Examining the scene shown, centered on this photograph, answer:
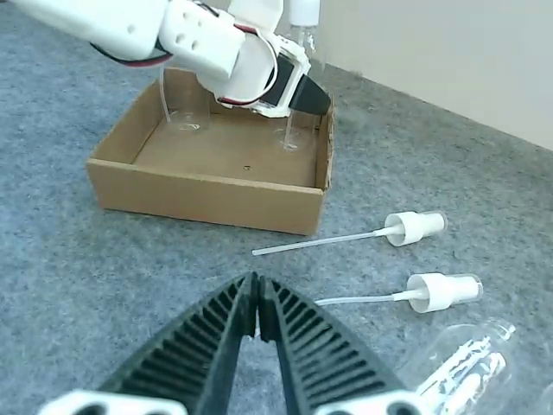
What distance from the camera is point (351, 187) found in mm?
318

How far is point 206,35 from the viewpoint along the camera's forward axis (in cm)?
19.7

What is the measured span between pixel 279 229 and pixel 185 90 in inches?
6.58

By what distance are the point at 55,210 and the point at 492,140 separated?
39.3cm

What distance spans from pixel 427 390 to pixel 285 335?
0.457 feet

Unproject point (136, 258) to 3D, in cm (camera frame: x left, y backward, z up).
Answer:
(9.4, -24.3, -3.1)

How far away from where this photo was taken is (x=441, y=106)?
43.9 centimetres

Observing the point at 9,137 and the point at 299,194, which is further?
the point at 9,137

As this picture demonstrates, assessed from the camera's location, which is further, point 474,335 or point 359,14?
point 359,14

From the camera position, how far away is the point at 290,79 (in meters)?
0.248

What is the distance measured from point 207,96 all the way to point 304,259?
0.189 meters

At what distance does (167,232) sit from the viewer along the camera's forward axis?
262 mm

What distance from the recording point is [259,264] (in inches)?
9.81

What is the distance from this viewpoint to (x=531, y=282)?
26.3 centimetres

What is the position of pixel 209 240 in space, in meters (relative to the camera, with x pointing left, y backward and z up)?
(0.051, -0.260, -0.022)

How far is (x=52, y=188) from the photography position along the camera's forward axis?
0.281 m

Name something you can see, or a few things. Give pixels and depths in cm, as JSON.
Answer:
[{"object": "box", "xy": [207, 203], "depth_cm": 25.5}]

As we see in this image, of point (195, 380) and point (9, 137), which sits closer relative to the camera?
point (195, 380)
